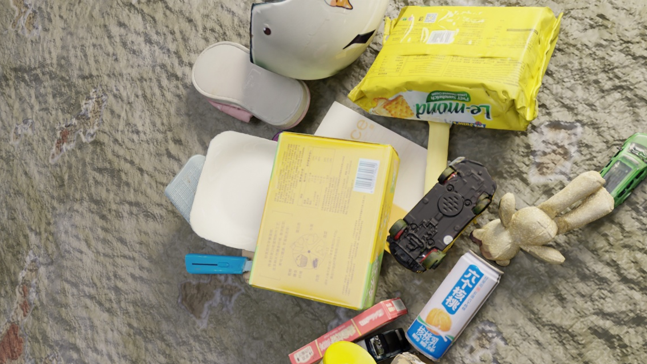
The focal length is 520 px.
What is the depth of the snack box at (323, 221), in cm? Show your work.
Endpoints: (343, 139), (309, 300)
True span ≈ 21.5 cm
Apparent span = sqrt((343 - 309)^2 + (300 - 139)^2) = 165 px
Distance = focal length * true span / apparent span = 520 * 21.5 / 165 = 67.8 cm
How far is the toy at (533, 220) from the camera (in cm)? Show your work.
Endpoints: (472, 240), (614, 201)
True span ≈ 16.8 cm
Apparent span = sqrt((614 - 472)^2 + (240 - 201)^2) = 147 px
Distance = focal length * true span / apparent span = 520 * 16.8 / 147 = 59.4 cm
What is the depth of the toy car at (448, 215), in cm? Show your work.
Endpoints: (486, 168), (398, 262)
True span ≈ 15.5 cm
Apparent span = sqrt((486 - 398)^2 + (262 - 168)^2) = 129 px
Distance = focal length * true span / apparent span = 520 * 15.5 / 129 = 62.5 cm
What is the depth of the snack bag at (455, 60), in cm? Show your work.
Endpoints: (347, 95), (537, 115)
True span ≈ 24.2 cm
Apparent span = sqrt((537 - 347)^2 + (115 - 95)^2) = 191 px
Distance = focal length * true span / apparent span = 520 * 24.2 / 191 = 65.9 cm
